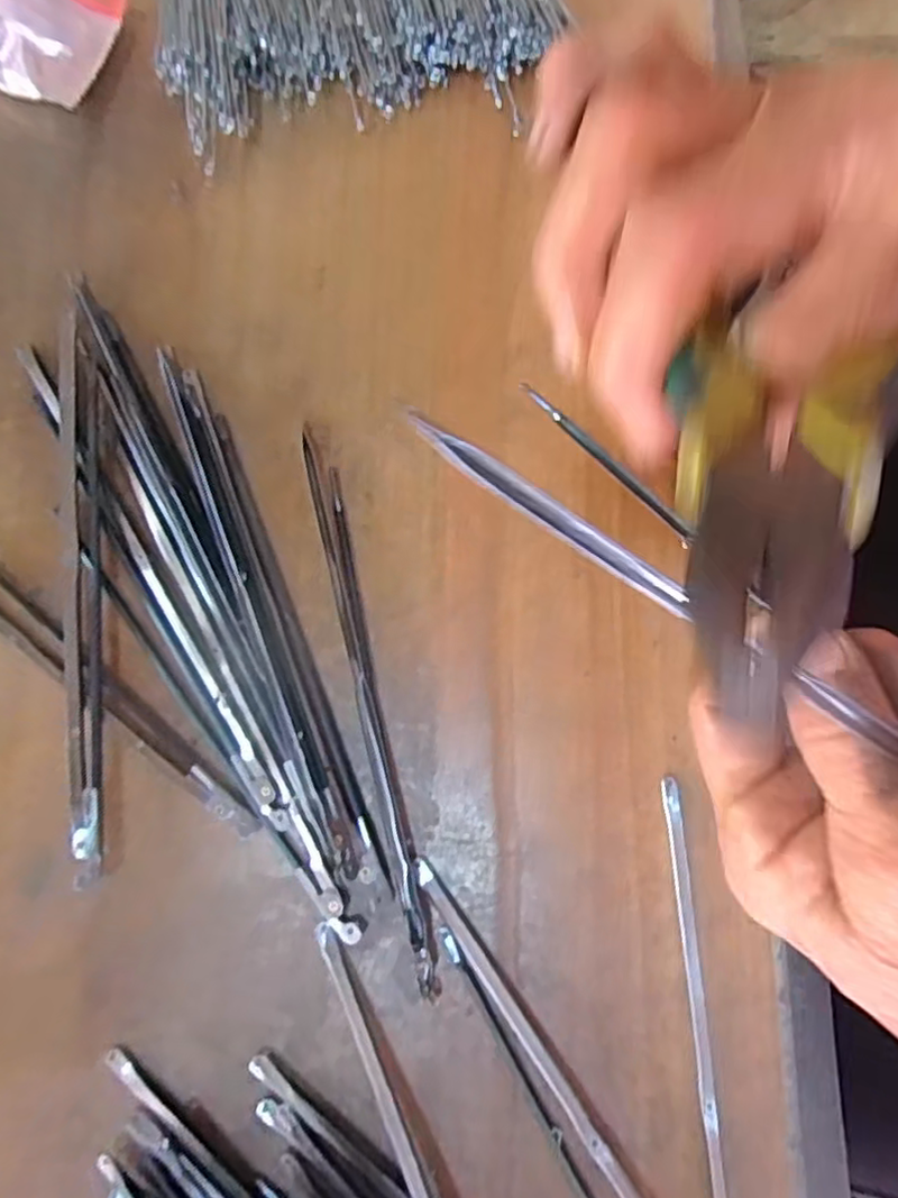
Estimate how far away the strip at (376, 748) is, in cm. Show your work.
Opposite edges: (312, 430), (429, 997)
Physical span ≈ 18.9 cm
Span in the image = √((429 - 312)² + (997 - 430)²) = 579 px
Focal length ≈ 720 px
Depth = focal length · physical span / span in the image = 720 · 18.9 / 579 = 23.5 cm
